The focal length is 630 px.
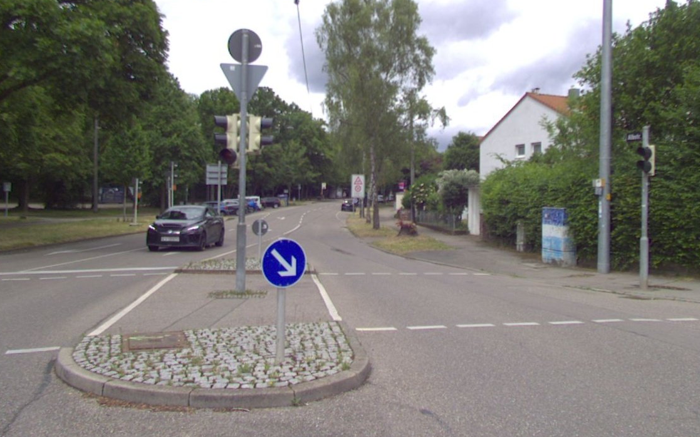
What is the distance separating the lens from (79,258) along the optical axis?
67.6 feet

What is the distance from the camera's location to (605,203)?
1643 centimetres

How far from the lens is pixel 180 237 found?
799 inches

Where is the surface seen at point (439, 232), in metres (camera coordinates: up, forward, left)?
(-0.77, 36.74, -5.24)

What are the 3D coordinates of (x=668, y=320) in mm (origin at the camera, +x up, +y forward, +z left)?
(-1484, 9532, -4798)

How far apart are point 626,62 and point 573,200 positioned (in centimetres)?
414

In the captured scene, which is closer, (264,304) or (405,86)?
(264,304)

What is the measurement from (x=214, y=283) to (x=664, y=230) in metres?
10.8

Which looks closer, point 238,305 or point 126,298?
point 238,305

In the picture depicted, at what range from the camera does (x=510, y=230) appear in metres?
22.5

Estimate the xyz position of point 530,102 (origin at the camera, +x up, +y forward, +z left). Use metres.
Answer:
(8.68, 48.12, -13.91)

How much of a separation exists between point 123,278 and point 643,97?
548 inches

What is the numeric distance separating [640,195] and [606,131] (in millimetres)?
3840

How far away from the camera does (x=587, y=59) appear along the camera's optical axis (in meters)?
18.9

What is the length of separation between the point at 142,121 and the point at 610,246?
1657cm

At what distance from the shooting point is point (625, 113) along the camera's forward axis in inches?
754

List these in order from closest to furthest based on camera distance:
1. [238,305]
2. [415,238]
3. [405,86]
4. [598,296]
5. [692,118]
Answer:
[238,305] < [598,296] < [692,118] < [415,238] < [405,86]

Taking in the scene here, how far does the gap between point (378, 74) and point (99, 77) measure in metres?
17.8

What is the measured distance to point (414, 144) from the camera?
112 ft

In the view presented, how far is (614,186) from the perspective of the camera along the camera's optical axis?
16.5 m

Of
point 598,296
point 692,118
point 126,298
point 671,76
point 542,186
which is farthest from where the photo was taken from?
point 542,186

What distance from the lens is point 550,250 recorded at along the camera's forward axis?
18734mm
